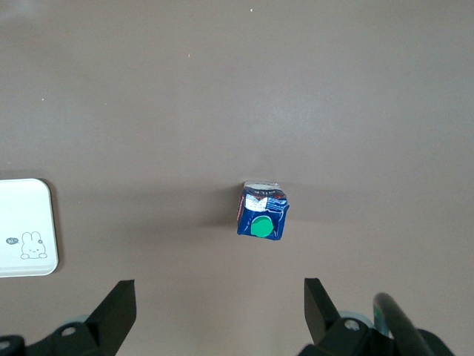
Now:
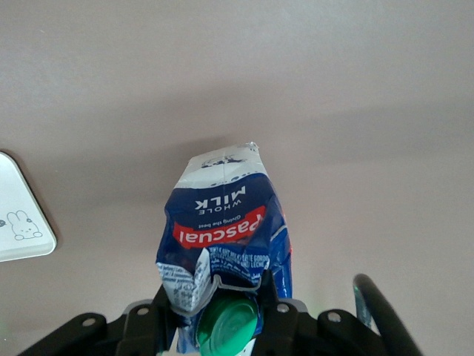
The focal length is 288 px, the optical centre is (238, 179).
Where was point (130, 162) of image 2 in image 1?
[141, 203]
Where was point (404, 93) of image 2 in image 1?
[347, 180]
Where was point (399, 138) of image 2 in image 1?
[344, 211]
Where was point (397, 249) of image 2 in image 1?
[345, 305]
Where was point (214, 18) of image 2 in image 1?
[224, 113]
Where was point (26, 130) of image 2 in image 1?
[67, 167]
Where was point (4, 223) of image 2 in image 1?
[16, 241]
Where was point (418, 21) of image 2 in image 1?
[354, 136]
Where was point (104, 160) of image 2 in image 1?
[121, 199]
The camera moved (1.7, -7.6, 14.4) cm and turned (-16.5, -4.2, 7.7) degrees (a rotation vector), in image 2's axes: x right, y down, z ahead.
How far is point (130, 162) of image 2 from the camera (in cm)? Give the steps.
Match in image 1: (141, 203)
Lens distortion: small
Without the rotation = (141, 203) rotated by (16.5, 4.2, -7.7) degrees = (162, 131)
Parallax in x = 162 - 130 = 32 px
Pixels from centre = 162 - 238 = -76 px
Depth = (focal length * move right - pixels from centre * move ahead) / parallax = (288 * 1.7 - (-76) * 14.4) / 32 = (489.6 - (-1094.4)) / 32 = 1584 / 32 = 49.5 cm
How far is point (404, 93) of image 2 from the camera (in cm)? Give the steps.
Match in image 1: (347, 180)
Lens distortion: small
Without the rotation = (347, 180) rotated by (16.5, 4.2, -7.7) degrees = (371, 76)
Parallax in x = 371 - 404 = -33 px
Pixels from centre = 371 - 238 = 133 px
Depth = (focal length * move right - pixels from centre * move ahead) / parallax = (288 * 1.7 - 133 * 14.4) / (-33) = (489.6 - 1915.2) / (-33) = -1425.6 / (-33) = 43.2 cm
